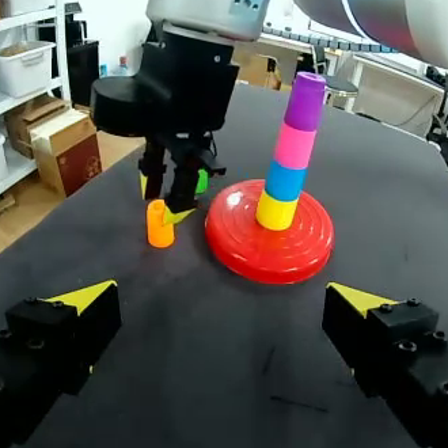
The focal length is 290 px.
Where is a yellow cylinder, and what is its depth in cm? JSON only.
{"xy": [273, 212], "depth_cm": 34.0}
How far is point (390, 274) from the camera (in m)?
0.335
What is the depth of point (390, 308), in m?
0.073
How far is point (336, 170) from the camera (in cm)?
54.4
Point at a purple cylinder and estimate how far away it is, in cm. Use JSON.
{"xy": [310, 86], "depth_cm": 26.1}
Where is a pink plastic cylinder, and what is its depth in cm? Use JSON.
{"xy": [295, 147], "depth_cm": 29.2}
